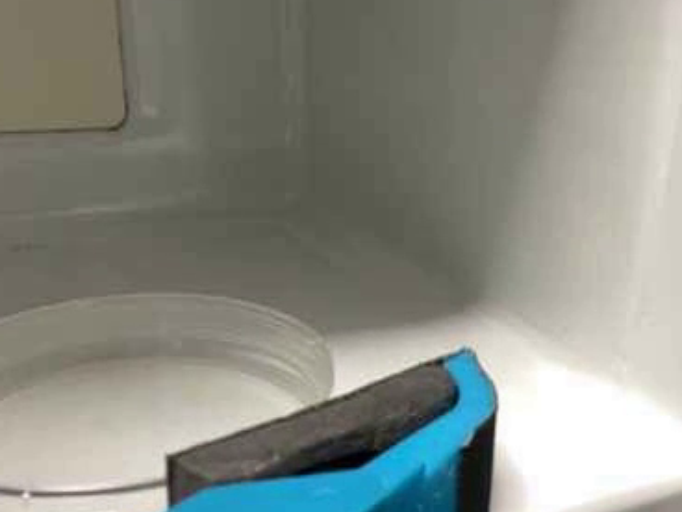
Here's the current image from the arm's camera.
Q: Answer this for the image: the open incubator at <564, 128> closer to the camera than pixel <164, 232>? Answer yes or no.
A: Yes
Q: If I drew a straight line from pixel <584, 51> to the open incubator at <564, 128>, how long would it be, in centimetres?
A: 2.2 centimetres
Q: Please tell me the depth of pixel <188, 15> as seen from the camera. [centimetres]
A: 39.2 centimetres
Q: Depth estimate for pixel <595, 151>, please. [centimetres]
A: 22.5 centimetres
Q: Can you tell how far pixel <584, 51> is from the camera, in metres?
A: 0.225 metres
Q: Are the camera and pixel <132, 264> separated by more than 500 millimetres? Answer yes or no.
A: No
